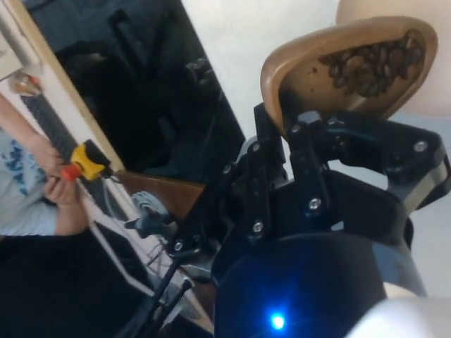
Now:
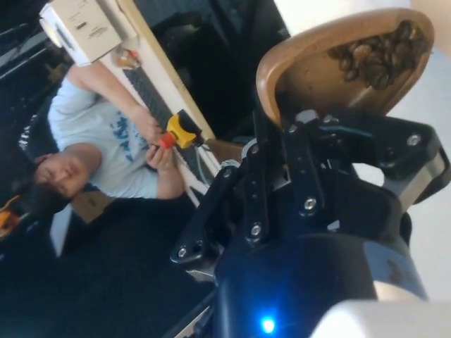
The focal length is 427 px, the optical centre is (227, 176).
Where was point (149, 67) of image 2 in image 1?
[51, 95]
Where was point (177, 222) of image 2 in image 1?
[76, 261]
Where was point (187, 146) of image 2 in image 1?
[94, 177]
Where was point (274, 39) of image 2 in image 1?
[182, 74]
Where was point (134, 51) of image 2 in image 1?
[35, 77]
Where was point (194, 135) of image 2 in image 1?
[102, 166]
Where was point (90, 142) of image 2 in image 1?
out of view
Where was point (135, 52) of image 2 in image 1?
[36, 78]
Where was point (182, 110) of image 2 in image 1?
[89, 140]
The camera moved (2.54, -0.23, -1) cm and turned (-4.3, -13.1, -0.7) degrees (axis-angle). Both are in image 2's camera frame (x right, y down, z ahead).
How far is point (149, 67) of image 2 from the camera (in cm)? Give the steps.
Same point in image 1: (51, 95)
Lens distortion: small
With the camera's turn undone = (51, 95) rotated by (4.3, 13.1, 0.7) degrees = (156, 66)
Disparity in x = 156 - 149 = 7 px, too small to triangulate
Estimated depth ≈ 110.8 cm
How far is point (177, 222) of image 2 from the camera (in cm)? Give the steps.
Same point in image 1: (76, 261)
Lens distortion: small
With the camera's turn undone = (76, 261) rotated by (4.3, 13.1, 0.7) degrees = (180, 223)
Disparity in x = 180 - 177 = 3 px, too small to triangulate
Estimated depth ≈ 264.1 cm
